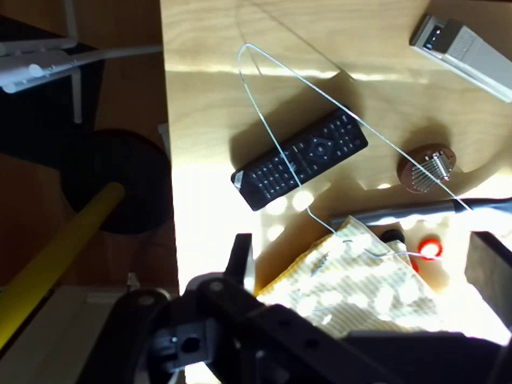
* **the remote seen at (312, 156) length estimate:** 15.8 centimeters
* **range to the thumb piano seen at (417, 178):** 47.4 centimeters
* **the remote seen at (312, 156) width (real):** 5.5 centimeters
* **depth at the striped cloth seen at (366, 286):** 52.0 centimeters
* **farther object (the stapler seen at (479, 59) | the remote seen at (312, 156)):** the remote
